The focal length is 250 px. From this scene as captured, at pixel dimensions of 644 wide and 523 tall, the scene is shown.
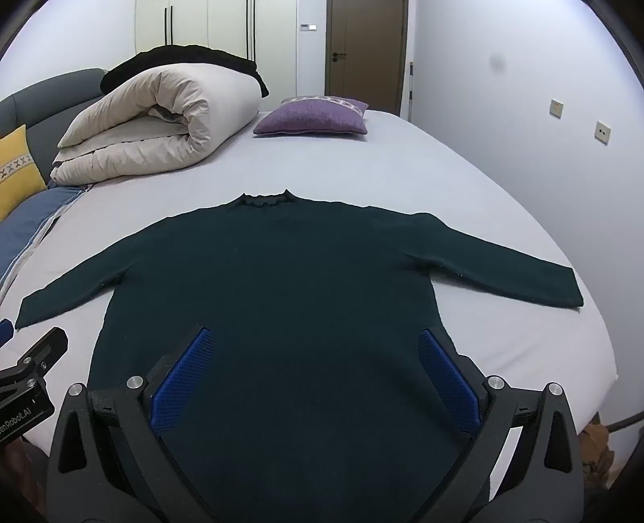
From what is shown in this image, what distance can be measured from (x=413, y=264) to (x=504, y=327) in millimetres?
157

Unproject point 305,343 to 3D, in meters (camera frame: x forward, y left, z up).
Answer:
(0.250, 0.015, -0.085)

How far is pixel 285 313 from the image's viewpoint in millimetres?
279

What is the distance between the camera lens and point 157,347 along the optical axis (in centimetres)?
23.7

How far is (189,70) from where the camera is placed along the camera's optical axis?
1.602 feet

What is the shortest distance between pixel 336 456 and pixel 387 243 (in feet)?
0.95

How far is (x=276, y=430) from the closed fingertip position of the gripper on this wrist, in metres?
0.13

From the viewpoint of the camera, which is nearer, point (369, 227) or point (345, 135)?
point (369, 227)

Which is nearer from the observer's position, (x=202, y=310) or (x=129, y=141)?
(x=202, y=310)

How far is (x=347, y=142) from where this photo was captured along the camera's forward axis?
2.567 ft

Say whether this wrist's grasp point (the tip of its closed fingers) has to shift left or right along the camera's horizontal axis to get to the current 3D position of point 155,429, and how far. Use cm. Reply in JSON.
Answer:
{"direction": "left", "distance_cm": 5.0}

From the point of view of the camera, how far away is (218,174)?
599 mm

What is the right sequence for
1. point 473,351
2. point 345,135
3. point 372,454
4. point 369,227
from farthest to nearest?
point 345,135
point 369,227
point 473,351
point 372,454

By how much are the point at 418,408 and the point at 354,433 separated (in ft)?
0.21

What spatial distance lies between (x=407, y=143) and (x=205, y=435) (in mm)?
959

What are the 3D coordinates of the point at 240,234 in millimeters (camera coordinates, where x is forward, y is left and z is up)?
(392, 130, 42)

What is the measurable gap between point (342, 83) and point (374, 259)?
257.6 cm

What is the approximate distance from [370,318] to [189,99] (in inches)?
27.43

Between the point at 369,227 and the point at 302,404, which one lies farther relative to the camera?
the point at 369,227

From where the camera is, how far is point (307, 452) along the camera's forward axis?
166 mm

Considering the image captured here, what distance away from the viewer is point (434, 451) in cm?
15.6

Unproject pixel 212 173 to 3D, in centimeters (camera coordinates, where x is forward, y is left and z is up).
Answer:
(60.7, 29.2, 23.4)

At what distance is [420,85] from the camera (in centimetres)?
194.7

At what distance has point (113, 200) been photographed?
0.54 metres

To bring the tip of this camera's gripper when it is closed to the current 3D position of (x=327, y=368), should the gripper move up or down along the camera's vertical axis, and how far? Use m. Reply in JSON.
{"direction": "down", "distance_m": 0.067}

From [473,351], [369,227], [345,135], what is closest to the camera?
[473,351]

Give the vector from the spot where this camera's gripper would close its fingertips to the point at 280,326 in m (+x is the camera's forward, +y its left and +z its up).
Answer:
(0.137, 0.045, -0.035)
